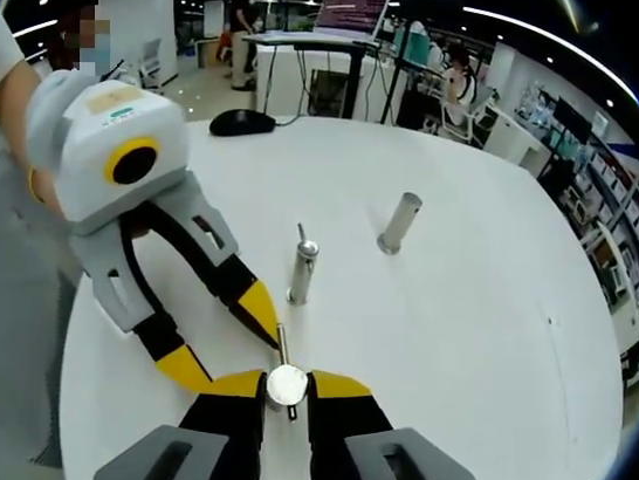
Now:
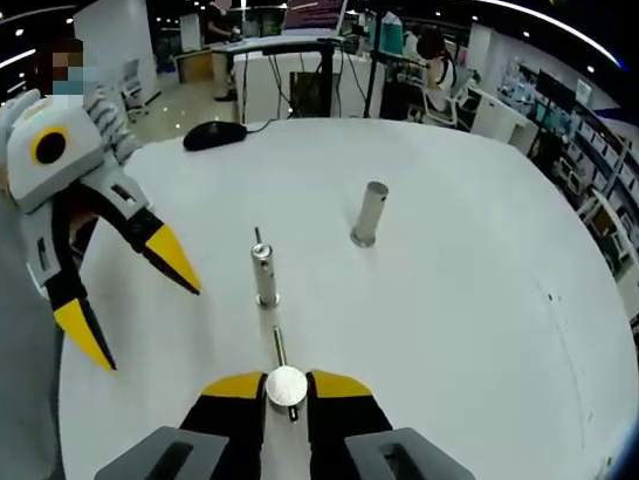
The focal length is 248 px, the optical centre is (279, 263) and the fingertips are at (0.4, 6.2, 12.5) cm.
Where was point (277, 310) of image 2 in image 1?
[305, 307]
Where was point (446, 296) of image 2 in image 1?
[460, 310]
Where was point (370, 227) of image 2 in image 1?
[398, 235]
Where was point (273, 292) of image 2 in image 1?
[305, 288]
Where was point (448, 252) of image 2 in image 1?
[464, 268]
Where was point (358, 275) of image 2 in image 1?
[381, 280]
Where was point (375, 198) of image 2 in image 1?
[409, 208]
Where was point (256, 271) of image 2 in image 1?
[297, 268]
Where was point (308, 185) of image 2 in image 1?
[337, 186]
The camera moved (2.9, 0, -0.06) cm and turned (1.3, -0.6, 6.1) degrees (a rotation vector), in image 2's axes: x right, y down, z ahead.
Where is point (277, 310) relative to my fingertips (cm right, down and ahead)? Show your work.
In image 1: (305, 307)
Lens distortion: small
Corrected for the turn = (305, 307) rotated by (-1.3, 0.6, -6.1) degrees = (313, 310)
Parallax in x = 313 − 277 = 36 px
Pixels from centre = 313 − 279 = 34 px
Depth = (focal length × move right − pixels from centre × move ahead) / parallax = (248 × 2.9 − 34 × (-0.06)) / 36 = (719.2 − (-2.04)) / 36 = 721.24 / 36 = 20.0 cm
Right of the camera = (x − centre x) × depth / focal length = (277 − 279) × 20.0 / 248 = -0.2 cm
Down from the camera = (y − centre y) × depth / focal length = (310 − 263) × 20.0 / 248 = 3.8 cm
From the fingertips = (right, down, depth) − fingertips = (-0.2, 3.8, 20.0) − (0.4, 6.2, 12.5) = (-0.6, -2.4, 7.5) cm
Between the fingers? no
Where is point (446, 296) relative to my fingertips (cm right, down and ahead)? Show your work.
In image 1: (460, 310)
Lens distortion: too large to triangulate
Depth ≈ 19.9 cm
Right of the camera ≈ 16.0 cm
Down from the camera ≈ 3.2 cm
From the fingertips = (right, down, depth) − fingertips = (16.0, 3.2, 19.9) − (0.4, 6.2, 12.5) = (15.6, -3.0, 7.4) cm
Between the fingers? no
